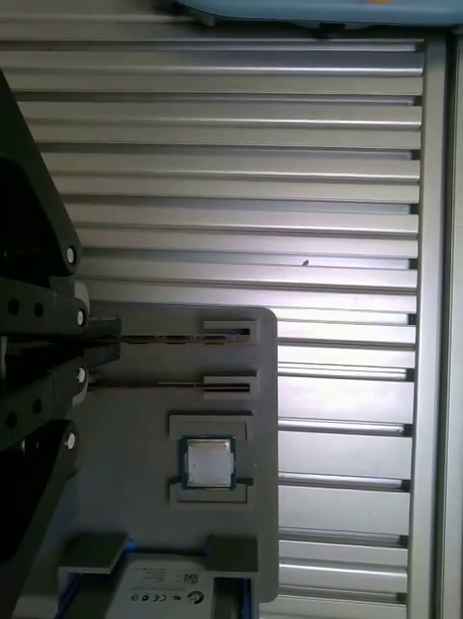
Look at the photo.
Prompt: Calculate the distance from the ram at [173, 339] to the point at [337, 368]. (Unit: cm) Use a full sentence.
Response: The 3D distance between the ram at [173, 339] and the point at [337, 368] comes to 11.9 centimeters.

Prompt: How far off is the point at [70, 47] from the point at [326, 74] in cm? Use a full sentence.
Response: The vector from the point at [326, 74] to the point at [70, 47] has a length of 19.7 centimeters.

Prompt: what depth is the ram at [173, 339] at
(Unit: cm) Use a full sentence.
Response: The camera is separated from the ram at [173, 339] by 27.0 centimeters.

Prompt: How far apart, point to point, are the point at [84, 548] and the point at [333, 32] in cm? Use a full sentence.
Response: The real-world distance between the point at [84, 548] and the point at [333, 32] is approximately 40.2 centimeters.

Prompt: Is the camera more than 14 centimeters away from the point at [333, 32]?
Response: Yep

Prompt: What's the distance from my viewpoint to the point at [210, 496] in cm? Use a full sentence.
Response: The estimated depth of the point at [210, 496] from the camera is 25.8 centimeters.

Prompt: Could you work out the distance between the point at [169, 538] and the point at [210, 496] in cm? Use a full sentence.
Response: Taking depth into account, the point at [169, 538] and the point at [210, 496] are 4.7 centimeters apart.

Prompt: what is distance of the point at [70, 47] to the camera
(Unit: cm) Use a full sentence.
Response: The image puts the point at [70, 47] at a depth of 29.2 centimeters.

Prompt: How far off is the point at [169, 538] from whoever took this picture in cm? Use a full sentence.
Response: The depth of the point at [169, 538] is 26.8 centimeters.

